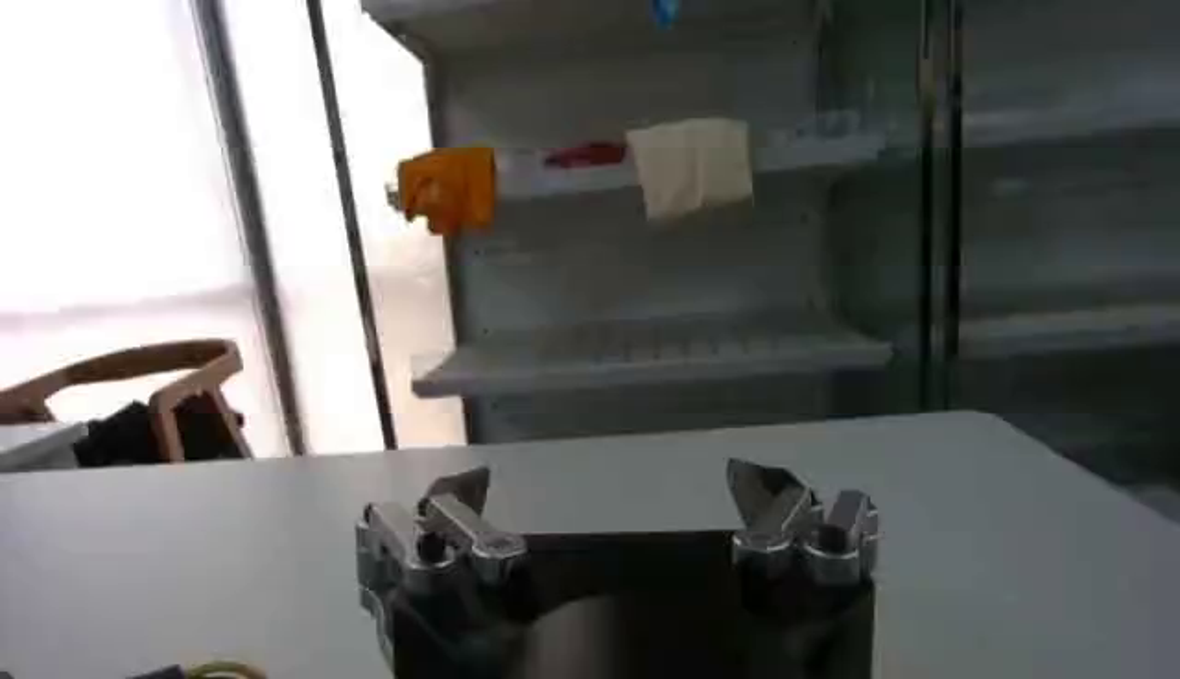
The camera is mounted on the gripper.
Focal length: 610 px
The true width of the cloth near <690, 154> is 7.7 in.
The cloth near <690, 154> lies at roughly 42.1 in from the camera.
